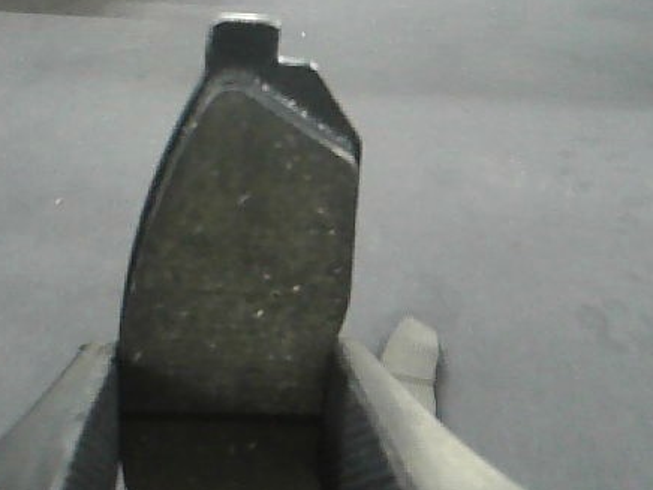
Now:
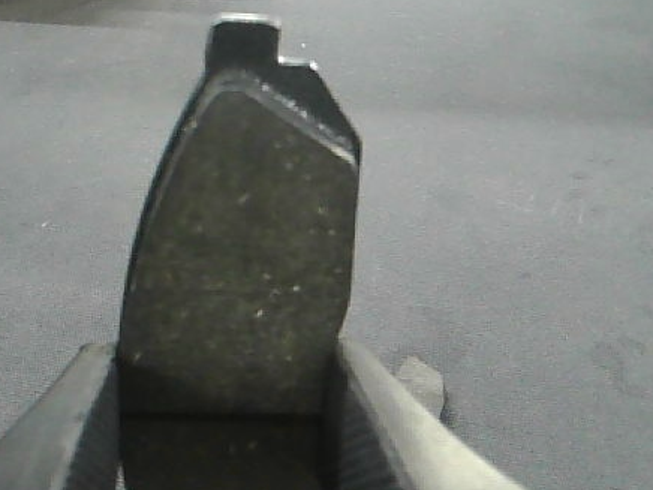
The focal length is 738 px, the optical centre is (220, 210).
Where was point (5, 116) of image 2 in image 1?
[16, 101]
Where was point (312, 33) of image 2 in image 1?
[311, 23]
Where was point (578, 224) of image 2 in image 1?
[566, 197]
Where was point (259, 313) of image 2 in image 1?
moved
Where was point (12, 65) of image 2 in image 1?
[22, 53]
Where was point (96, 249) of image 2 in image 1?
[108, 223]
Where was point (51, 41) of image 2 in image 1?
[59, 31]
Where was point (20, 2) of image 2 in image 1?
out of view
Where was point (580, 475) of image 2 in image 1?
[565, 421]
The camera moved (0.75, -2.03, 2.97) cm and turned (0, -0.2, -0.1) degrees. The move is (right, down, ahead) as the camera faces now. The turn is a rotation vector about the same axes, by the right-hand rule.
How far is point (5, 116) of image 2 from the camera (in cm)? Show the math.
Same point in image 1: (16, 101)
Lens distortion: small
Corrected for the turn = (16, 101) rotated by (0, 0.2, 0.1) degrees = (19, 101)
Disparity in y = 101 - 116 = -15 px
Pixels from centre = 101 - 210 = -109 px
Depth = (focal length × move down - pixels from centre × move ahead) / disparity = (738 × (-2.03) - (-109) × 2.97) / (-15) = (-1498.14 - (-323.73)) / (-15) = -1174.41 / (-15) = 78.3 cm
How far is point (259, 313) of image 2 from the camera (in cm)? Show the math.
Same point in image 1: it moved, so can't triangulate
Depth ≈ 11.5 cm
